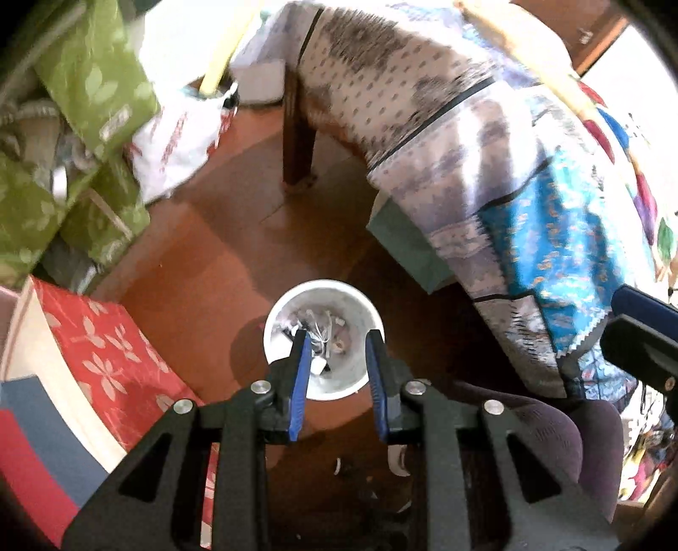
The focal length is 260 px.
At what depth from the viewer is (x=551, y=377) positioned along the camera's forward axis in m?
0.283

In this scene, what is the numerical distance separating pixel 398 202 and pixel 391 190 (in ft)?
0.065

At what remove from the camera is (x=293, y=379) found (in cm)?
8.3

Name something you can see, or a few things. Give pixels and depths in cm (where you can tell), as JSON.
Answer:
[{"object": "trash", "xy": [320, 339], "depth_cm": 54.8}, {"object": "dark wooden leg", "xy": [298, 140], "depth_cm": 47.4}, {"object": "white bin", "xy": [360, 373]}, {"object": "reddish-brown floor", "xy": [237, 237], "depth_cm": 59.8}]

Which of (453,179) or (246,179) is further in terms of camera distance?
(246,179)

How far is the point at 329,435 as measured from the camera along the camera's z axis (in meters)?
0.522

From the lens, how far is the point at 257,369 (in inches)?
20.89

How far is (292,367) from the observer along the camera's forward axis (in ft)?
0.298

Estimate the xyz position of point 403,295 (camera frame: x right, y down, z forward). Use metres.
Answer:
(0.160, 0.056, 0.636)

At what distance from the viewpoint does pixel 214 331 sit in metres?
0.533

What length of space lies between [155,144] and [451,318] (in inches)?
34.96

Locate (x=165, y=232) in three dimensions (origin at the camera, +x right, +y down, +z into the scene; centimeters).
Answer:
(-45.3, -10.5, 56.2)

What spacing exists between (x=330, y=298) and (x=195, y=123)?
21.61 inches

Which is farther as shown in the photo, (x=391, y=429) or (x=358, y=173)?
(x=358, y=173)

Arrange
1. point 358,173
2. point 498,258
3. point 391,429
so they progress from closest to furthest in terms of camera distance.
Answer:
point 391,429 → point 498,258 → point 358,173

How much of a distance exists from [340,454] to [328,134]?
25.93 inches

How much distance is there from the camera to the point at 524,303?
0.263 m

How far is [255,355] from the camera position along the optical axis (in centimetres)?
53.8
